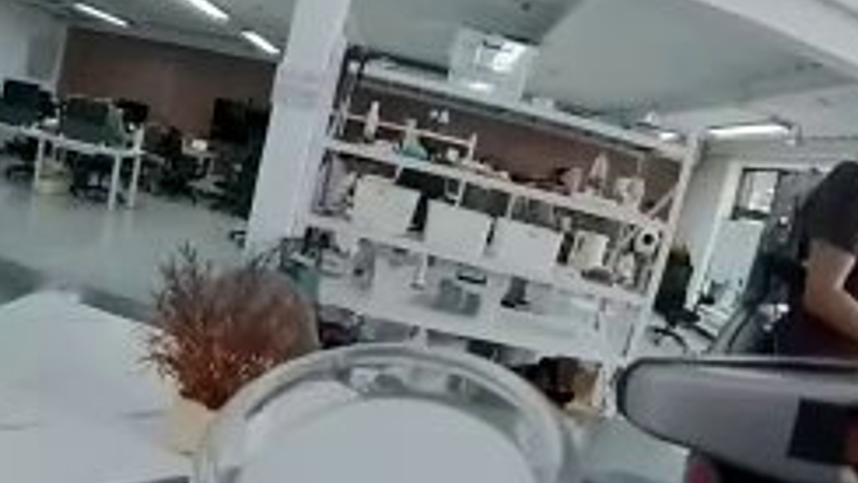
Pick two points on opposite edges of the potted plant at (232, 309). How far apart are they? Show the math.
True size: about 19.4 cm
Edge pixels: (157, 374), (277, 272)
Apparent size = sqrt((277 - 157)^2 + (374 - 272)^2) = 157 px
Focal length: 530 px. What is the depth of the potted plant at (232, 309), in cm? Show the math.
Distance from the camera = focal length * true size / apparent size = 530 * 19.4 / 157 = 65.5 cm
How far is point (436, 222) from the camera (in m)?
2.670
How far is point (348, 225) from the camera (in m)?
2.694
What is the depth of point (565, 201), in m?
2.617
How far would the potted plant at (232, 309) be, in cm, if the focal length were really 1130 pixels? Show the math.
Distance from the camera = focal length * true size / apparent size = 1130 * 19.4 / 157 = 139.6 cm
